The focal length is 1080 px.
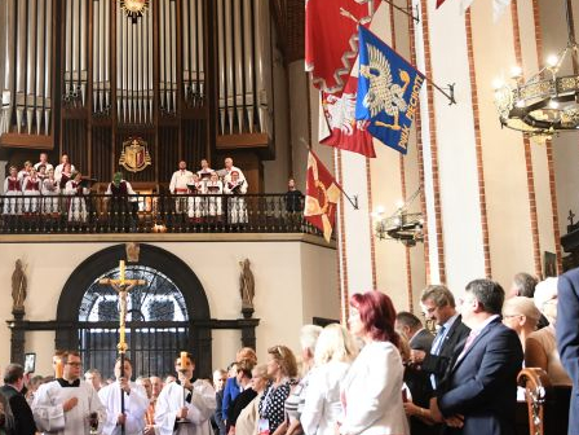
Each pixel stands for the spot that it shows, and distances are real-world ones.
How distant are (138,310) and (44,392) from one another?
9.61m

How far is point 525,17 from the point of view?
12001 mm

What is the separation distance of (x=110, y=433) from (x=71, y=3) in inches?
553

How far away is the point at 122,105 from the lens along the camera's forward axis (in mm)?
22191

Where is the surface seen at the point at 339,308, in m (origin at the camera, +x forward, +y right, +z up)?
(20.51, 0.90, -1.69)

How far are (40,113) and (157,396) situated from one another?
10.4 m

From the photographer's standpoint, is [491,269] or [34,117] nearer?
[491,269]

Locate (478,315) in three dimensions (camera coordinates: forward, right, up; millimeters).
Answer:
(5572, 933, -483)

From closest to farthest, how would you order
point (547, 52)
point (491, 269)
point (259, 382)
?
point (259, 382), point (491, 269), point (547, 52)

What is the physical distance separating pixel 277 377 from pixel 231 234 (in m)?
11.7

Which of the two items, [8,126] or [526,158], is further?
[8,126]

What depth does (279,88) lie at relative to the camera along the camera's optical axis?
78.7 feet

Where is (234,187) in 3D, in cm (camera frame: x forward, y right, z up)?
(2072, -106, 58)

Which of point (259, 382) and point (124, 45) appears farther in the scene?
point (124, 45)

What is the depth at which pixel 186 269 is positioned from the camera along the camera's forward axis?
19841 millimetres

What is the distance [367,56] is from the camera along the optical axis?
1054 centimetres

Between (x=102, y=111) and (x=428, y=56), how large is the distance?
435 inches

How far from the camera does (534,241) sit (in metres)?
11.6

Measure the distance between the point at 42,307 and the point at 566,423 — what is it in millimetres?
15279

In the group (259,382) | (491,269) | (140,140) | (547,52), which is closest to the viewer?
(259,382)

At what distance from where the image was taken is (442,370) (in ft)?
20.4

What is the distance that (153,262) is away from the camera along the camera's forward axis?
19.8m

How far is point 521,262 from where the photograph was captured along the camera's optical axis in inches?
452
